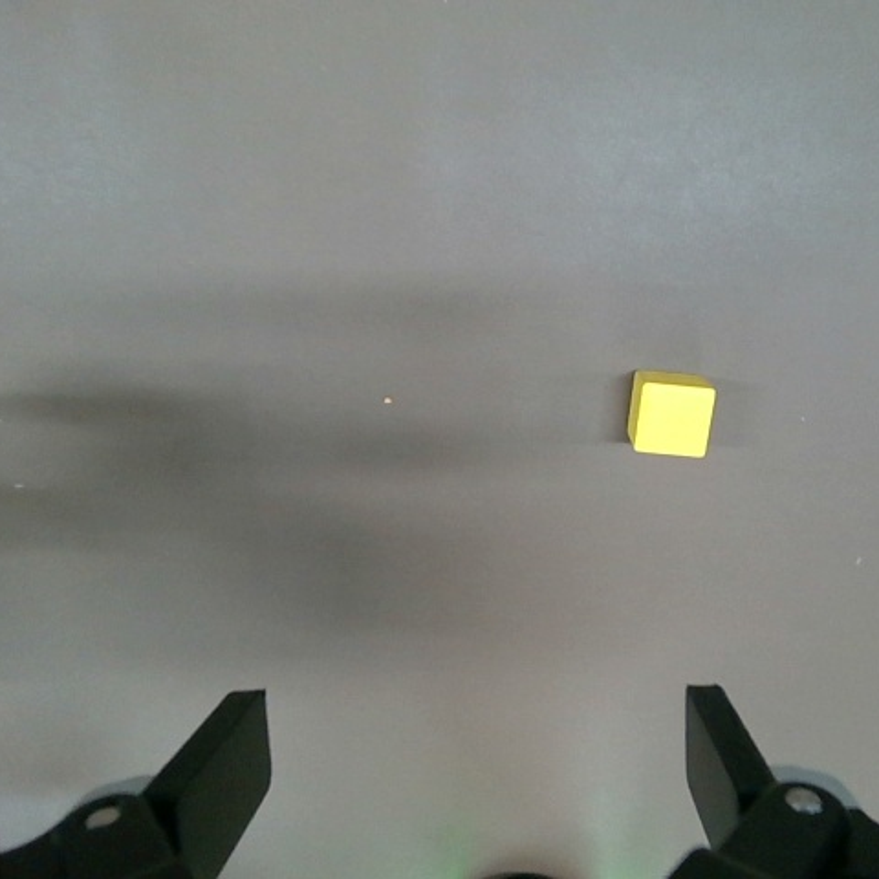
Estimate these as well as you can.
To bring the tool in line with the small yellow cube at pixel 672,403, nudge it right.
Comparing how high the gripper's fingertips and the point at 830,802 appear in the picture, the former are higher.
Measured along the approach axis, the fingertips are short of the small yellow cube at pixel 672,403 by 0.320 metres.
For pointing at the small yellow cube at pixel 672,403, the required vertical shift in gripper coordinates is up.
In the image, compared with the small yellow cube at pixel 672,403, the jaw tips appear lower.
